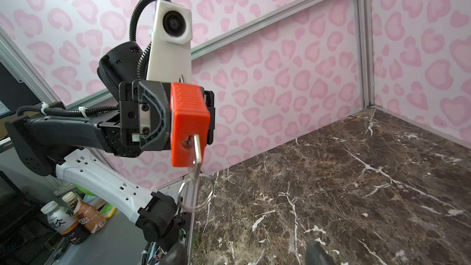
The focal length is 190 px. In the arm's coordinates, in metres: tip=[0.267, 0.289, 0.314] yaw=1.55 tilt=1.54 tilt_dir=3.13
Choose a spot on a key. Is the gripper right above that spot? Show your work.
Key: pixel (197, 149)
Where the gripper would land: below the image
Error right in the image ≈ -0.014 m
Error up in the image ≈ 0.041 m
Image right, in the arm's axes = (cos(yaw), sin(yaw)) = (cos(1.55), sin(1.55)) = (0.021, 1.000)
Image up, in the arm's axes = (-sin(yaw), cos(yaw)) = (-1.000, 0.021)
Move = error right × image right + error up × image up = -0.014 × (0.021, 1.000) + 0.041 × (-1.000, 0.021) = (-0.041, -0.013) m
Goal = tip + move = (0.267, 0.289) + (-0.041, -0.013) = (0.226, 0.276) m
Length of the move = √((-0.041)² + (-0.013)²) = 0.043 m
Lined up (within 0.02 m)? 0.043 ≥ 0.02, so no
